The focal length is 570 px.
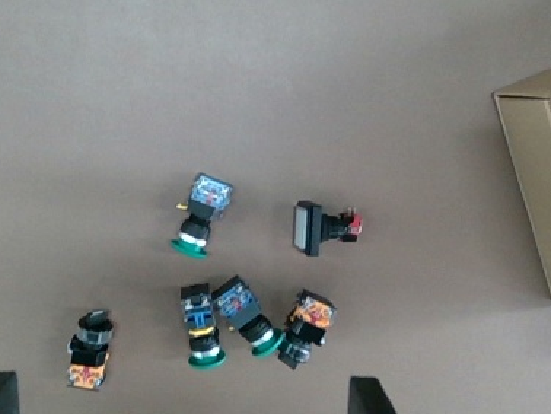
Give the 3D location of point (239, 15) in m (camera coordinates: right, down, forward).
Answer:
(-0.034, -0.184, 0.531)

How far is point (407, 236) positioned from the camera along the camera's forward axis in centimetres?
60.2

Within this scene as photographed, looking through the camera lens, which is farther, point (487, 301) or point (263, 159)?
point (487, 301)

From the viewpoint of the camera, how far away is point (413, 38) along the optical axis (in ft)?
1.844

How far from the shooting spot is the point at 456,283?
62.1 centimetres

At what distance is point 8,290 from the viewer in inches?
21.59

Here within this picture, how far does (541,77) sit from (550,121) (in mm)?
78

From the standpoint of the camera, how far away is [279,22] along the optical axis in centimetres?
53.9

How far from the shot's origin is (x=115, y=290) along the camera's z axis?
1.855ft

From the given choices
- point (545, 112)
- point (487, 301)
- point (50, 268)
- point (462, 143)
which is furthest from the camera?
point (487, 301)

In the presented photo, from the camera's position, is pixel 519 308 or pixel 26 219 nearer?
pixel 26 219

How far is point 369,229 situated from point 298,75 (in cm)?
17.5

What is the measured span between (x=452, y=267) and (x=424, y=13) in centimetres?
26.3

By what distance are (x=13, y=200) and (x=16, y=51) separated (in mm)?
143

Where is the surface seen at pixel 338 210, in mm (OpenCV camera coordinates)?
(64, 3, 585)

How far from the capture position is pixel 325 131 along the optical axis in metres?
0.567

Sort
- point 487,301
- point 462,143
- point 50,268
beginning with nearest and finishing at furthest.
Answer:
point 50,268 < point 462,143 < point 487,301

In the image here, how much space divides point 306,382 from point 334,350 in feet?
0.151

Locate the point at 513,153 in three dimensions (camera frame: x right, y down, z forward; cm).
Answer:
(24.1, -5.5, 59.3)

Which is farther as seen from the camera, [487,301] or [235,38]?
[487,301]

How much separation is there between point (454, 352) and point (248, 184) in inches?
11.55

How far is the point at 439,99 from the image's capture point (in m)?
0.578

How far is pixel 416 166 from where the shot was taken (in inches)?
23.16
